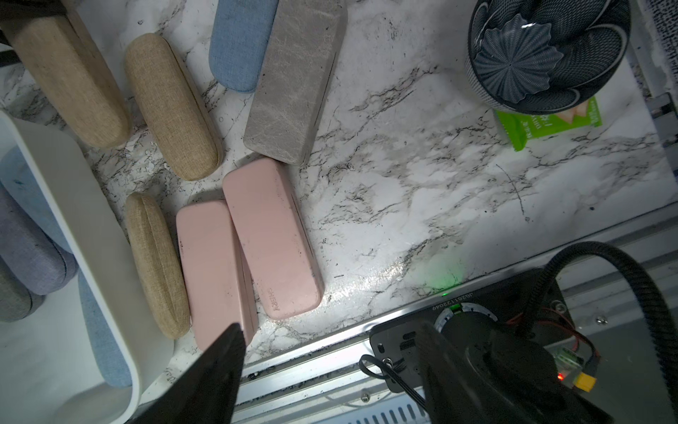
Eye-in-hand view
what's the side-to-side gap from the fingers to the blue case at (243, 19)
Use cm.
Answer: left by 9.3 centimeters
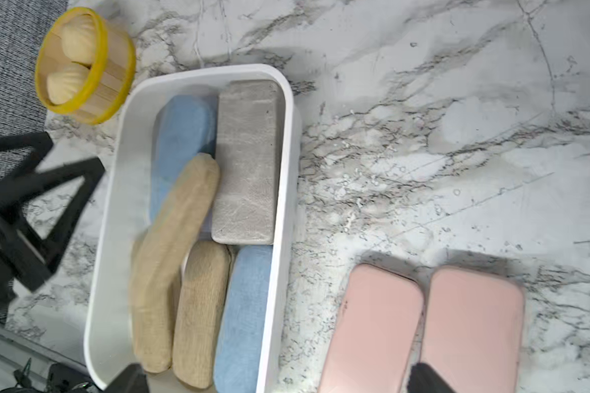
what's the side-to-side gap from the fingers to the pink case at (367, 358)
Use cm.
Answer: right by 8.0 centimeters
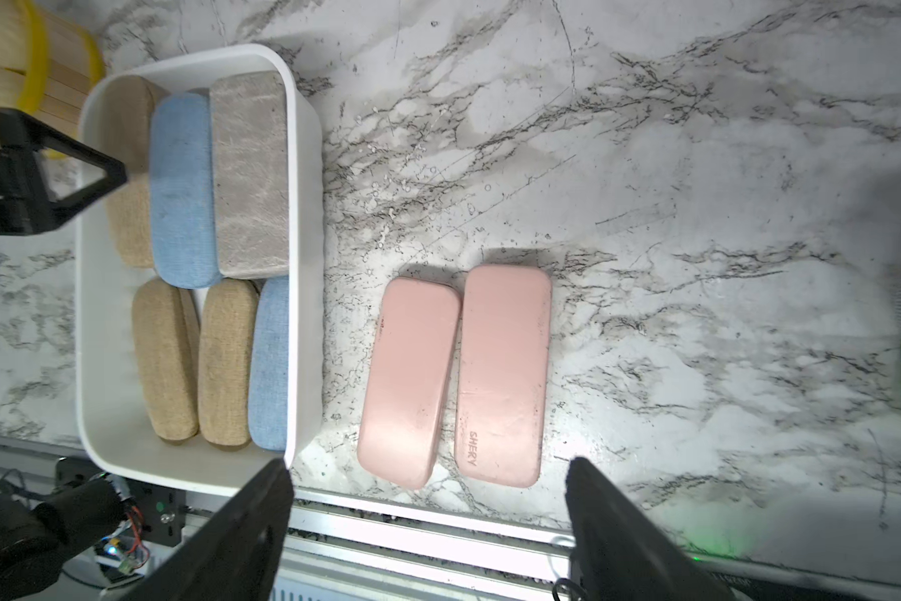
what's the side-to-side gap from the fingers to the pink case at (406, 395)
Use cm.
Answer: left by 2.2 centimeters
